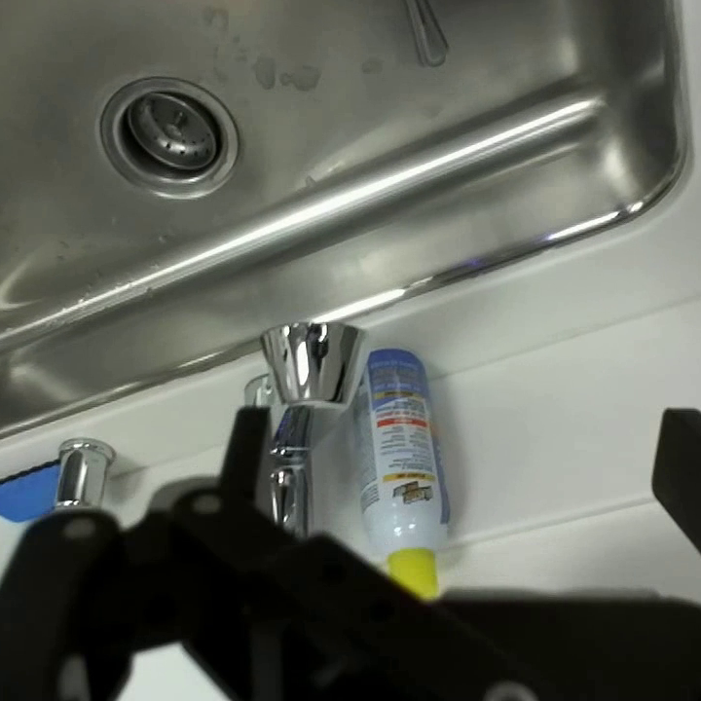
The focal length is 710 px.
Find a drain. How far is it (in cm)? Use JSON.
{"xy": [168, 128], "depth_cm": 60.5}
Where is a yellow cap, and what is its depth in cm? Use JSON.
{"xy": [411, 563], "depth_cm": 51.4}
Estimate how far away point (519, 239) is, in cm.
54.1
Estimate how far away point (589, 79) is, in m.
0.557
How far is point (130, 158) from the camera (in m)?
0.622
